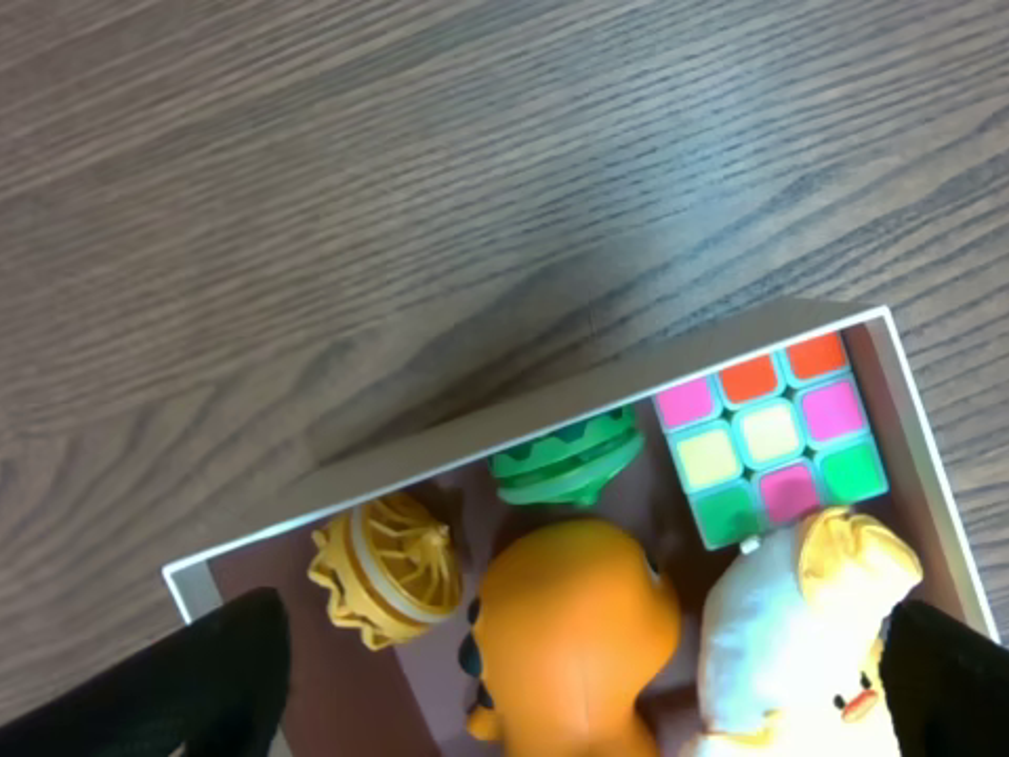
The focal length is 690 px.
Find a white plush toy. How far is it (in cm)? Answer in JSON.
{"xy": [801, 600], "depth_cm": 18.2}
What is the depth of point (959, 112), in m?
0.234
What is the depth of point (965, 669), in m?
0.076
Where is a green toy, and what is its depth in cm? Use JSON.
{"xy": [558, 469], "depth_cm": 20.4}
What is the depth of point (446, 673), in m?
0.270
